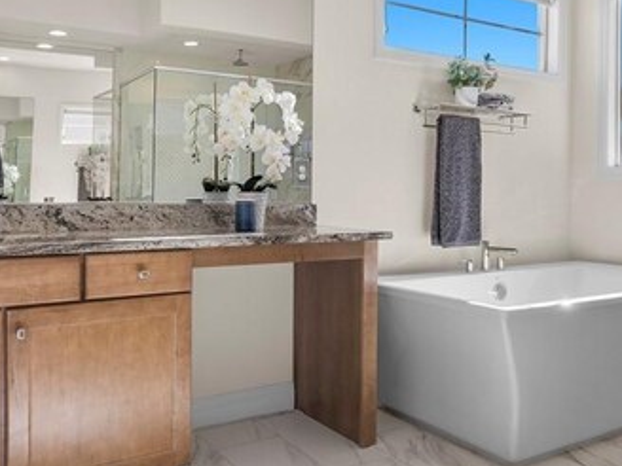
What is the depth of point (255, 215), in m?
2.51
